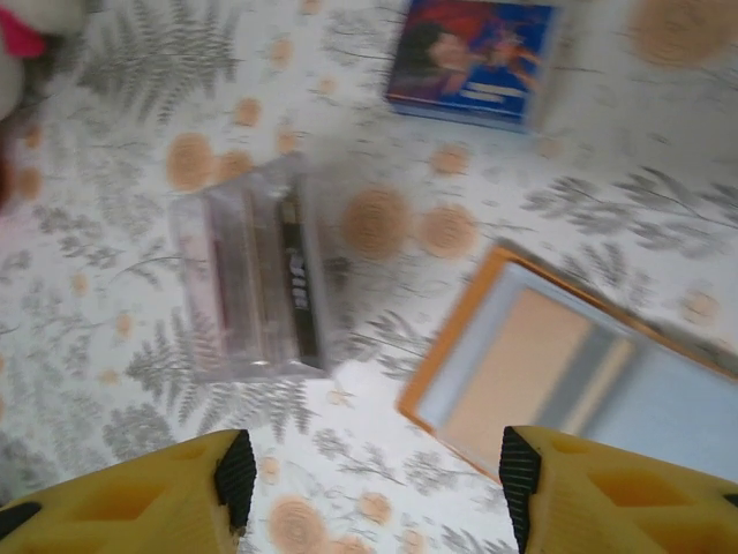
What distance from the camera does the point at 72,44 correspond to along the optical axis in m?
0.36

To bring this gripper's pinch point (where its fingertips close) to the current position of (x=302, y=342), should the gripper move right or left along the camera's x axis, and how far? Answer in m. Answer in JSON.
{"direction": "left", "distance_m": 0.032}

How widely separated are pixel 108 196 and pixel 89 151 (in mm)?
43

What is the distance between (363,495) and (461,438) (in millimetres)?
75

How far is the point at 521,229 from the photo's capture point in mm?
226

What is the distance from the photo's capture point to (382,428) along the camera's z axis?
25.5cm

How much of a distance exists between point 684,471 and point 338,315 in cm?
20.8

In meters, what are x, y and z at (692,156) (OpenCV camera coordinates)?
(0.142, -0.053, 0.198)

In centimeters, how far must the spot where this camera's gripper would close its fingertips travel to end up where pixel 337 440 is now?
18.5

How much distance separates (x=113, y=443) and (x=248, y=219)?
0.24 metres

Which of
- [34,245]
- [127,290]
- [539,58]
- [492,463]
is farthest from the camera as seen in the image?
[34,245]

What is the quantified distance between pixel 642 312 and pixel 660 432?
0.05 meters

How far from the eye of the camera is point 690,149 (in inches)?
7.81

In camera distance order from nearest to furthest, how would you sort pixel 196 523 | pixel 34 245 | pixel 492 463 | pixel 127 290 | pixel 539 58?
1. pixel 196 523
2. pixel 539 58
3. pixel 492 463
4. pixel 127 290
5. pixel 34 245

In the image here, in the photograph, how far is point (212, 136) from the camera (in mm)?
301

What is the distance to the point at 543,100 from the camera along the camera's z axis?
222 mm

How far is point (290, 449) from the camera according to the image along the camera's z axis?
0.914 ft

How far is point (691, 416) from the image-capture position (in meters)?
0.19

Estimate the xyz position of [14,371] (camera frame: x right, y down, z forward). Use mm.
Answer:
(-311, 82, 386)

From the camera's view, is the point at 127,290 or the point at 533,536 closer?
the point at 533,536

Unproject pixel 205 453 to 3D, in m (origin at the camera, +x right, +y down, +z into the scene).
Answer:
(-0.029, 0.031, 0.078)

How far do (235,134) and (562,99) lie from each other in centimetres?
19.7

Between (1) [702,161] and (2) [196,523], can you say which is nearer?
(2) [196,523]

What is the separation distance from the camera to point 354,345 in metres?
0.26

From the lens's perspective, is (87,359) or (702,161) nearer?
(702,161)

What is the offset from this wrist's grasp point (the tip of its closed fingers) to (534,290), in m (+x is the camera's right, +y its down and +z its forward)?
(0.076, -0.029, 0.122)

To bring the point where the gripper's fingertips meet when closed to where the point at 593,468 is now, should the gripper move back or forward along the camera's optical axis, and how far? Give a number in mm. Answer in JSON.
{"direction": "back", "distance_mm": 23}
